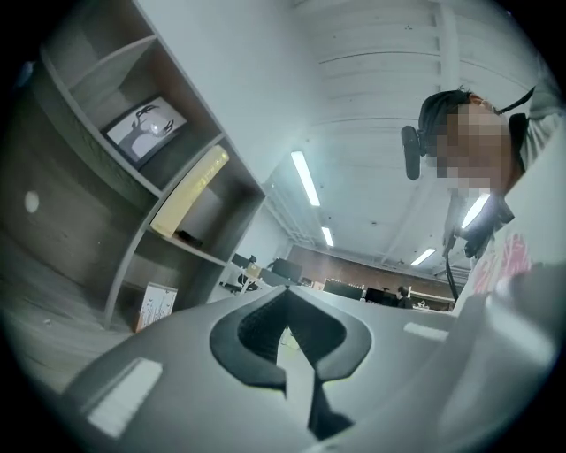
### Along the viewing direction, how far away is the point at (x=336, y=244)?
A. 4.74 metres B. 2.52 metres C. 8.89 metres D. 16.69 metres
A

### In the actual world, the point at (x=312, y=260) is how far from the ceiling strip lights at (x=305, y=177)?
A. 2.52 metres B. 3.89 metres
B

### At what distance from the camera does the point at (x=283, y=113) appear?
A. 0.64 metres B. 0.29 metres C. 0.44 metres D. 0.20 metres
A

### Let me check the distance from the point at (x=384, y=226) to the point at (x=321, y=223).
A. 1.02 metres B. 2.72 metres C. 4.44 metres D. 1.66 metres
D

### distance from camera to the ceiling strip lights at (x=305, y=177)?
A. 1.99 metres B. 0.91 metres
A

